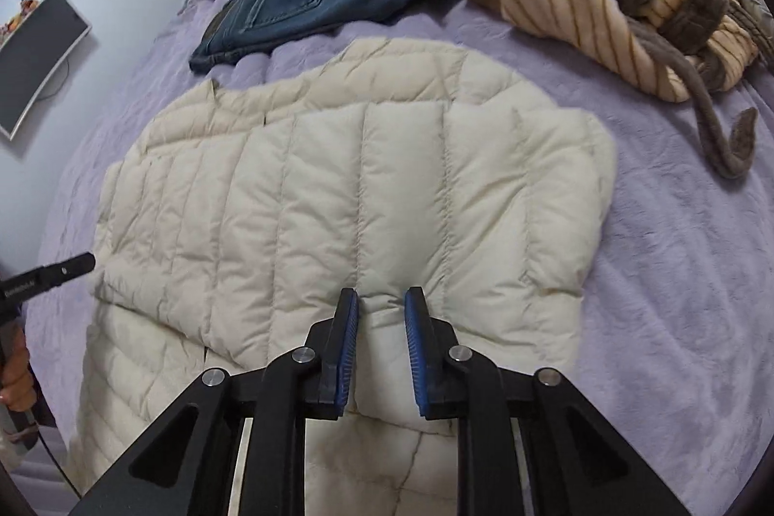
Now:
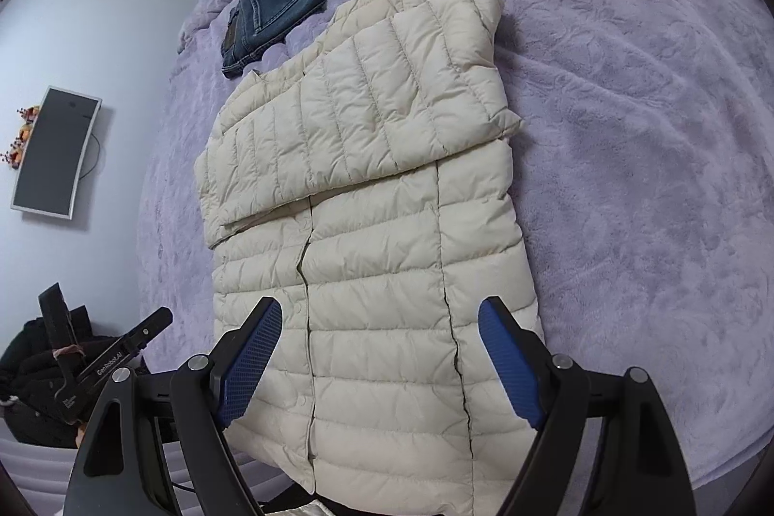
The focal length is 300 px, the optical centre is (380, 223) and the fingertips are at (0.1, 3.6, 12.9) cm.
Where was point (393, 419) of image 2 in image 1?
out of view
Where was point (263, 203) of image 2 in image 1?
[145, 306]
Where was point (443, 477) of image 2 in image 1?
out of view
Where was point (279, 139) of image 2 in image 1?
[184, 223]
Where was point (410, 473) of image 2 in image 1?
out of view
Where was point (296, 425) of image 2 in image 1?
out of view
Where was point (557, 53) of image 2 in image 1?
[645, 268]
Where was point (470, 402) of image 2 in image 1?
out of view
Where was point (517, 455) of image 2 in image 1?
out of view
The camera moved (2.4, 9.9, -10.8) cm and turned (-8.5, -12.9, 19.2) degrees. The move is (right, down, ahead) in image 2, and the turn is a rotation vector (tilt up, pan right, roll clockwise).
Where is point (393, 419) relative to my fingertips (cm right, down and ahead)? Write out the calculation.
Same point in image 1: out of view, so can't triangulate
Depth by eye ≈ 19.4 cm
Right of the camera ≈ 1.0 cm
Down from the camera ≈ 15.0 cm
Offset = (right, down, depth) − fingertips = (1.0, 15.0, 19.4) − (0.1, 3.6, 12.9) = (0.9, 11.4, 6.5) cm
Would closing now pinch that exact spot? no
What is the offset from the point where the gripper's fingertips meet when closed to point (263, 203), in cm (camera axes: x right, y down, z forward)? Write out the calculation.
Same point in image 1: (145, 306)
Lens distortion: too large to triangulate
Depth by eye ≈ 30.4 cm
Right of the camera ≈ -12.6 cm
Down from the camera ≈ -2.2 cm
Offset = (right, down, depth) − fingertips = (-12.6, -2.2, 30.4) − (0.1, 3.6, 12.9) = (-12.7, -5.8, 17.5) cm
Would closing now pinch that exact spot? no
